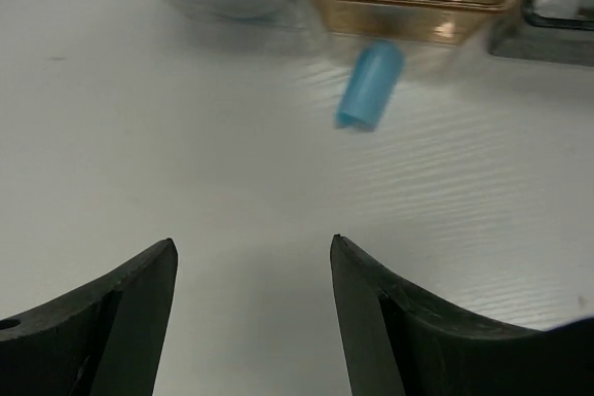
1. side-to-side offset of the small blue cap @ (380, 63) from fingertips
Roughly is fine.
Centering the tool tip on the small blue cap @ (380, 63) calls for a sideways translation of 6 cm right.
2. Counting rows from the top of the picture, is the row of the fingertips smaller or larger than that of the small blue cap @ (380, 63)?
The row number is larger for the fingertips.
